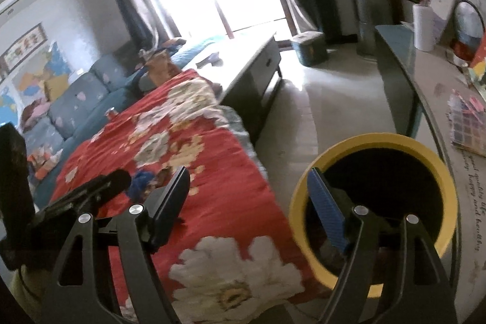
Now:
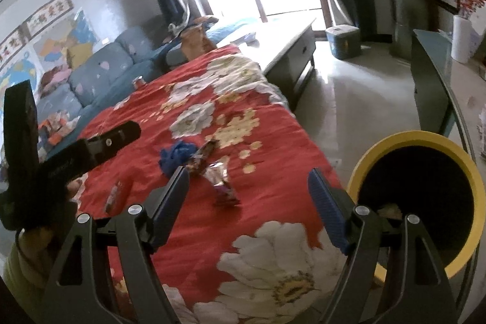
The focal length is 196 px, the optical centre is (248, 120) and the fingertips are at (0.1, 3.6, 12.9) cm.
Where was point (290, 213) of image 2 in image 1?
[224, 228]
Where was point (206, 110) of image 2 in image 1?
[162, 139]
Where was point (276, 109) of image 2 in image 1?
[220, 132]
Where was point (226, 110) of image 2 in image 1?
[178, 138]
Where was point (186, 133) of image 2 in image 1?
[147, 162]
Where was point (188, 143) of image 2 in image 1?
[146, 171]
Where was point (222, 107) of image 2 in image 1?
[175, 136]
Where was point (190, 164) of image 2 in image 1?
[148, 190]
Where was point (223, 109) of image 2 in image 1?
[175, 137]
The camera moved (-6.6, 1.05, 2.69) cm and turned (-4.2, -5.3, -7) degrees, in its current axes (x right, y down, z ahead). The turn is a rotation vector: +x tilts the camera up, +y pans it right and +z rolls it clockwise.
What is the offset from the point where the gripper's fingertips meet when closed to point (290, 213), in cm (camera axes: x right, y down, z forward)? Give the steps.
Same point in image 1: (224, 228)
Lens distortion: too large to triangulate
Estimated depth ≈ 18.1 cm
Right of the camera ≈ 4.3 cm
Down from the camera ≈ 9.5 cm
Offset = (right, down, depth) − fingertips = (4.3, 9.5, 18.1) − (0.1, 3.6, 12.9) = (4.2, 5.9, 5.2) cm
Between the fingers? no
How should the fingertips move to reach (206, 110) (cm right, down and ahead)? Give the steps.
Same point in image 1: (162, 139)
Lens distortion: too large to triangulate
Estimated depth ≈ 37.8 cm
Right of the camera ≈ -8.2 cm
Down from the camera ≈ -2.1 cm
Offset = (right, down, depth) − fingertips = (-8.2, -2.1, 37.8) − (0.1, 3.6, 12.9) = (-8.3, -5.7, 24.9) cm
Between the fingers? no
